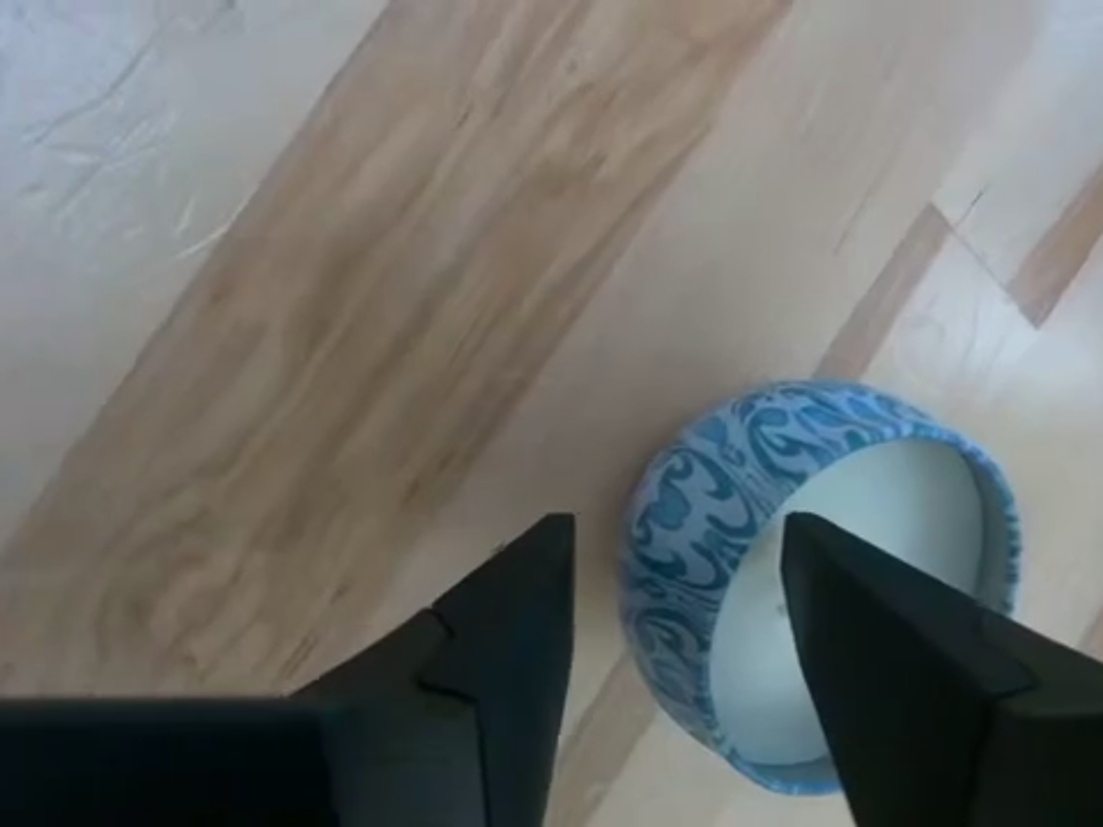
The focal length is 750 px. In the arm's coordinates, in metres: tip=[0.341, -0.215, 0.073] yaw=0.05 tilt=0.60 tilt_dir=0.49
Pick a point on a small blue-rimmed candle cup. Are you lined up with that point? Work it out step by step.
Small blue-rimmed candle cup: at (814, 446)
Where the gripper would land, going straight down: (687, 550)
Error right in the image ≈ 0.015 m
Error up in the image ≈ 0.015 m
Image right, in the arm's axes = (cos(yaw), sin(yaw)) = (cos(0.05), sin(0.05)) = (0.999, 0.050)
Image up, in the arm's axes = (-sin(yaw), cos(yaw)) = (-0.050, 0.999)
Move = error right × image right + error up × image up = 0.015 × (0.999, 0.050) + 0.015 × (-0.050, 0.999) = (0.014, 0.016) m
Target = tip + move = (0.341, -0.215) + (0.014, 0.016) = (0.355, -0.199) m
Length of the move = √(0.014² + 0.016²) = 0.021 m
Lined up (within 0.02 m)? 0.021 ≥ 0.02, so no
